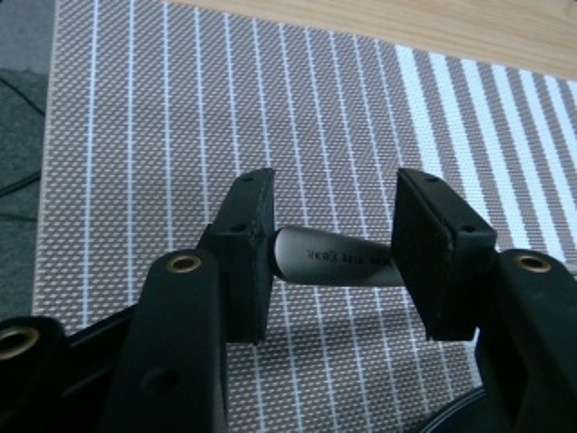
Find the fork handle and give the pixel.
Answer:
(332,260)

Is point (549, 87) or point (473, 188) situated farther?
point (549, 87)

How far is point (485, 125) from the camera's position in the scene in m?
0.207

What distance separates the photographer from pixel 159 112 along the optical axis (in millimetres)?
152

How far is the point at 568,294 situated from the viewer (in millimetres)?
63

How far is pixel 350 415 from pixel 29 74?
3.014 ft

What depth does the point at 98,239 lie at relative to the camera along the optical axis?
0.434ft

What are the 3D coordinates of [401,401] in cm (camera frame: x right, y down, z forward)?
(4.2, 6.9, 14.4)

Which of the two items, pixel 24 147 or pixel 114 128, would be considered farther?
pixel 24 147

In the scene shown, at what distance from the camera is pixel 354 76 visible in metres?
0.187

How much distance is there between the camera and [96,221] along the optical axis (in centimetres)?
13.4

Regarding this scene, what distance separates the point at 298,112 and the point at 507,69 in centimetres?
14.8

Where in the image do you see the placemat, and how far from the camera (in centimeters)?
[201,109], 15.8 centimeters

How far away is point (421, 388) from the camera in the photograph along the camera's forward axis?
0.148 metres

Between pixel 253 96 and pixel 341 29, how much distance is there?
0.067m

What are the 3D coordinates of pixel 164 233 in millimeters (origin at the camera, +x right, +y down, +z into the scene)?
(-43, 6, 139)

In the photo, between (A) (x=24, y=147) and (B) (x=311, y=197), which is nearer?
(B) (x=311, y=197)

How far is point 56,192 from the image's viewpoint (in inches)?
5.24
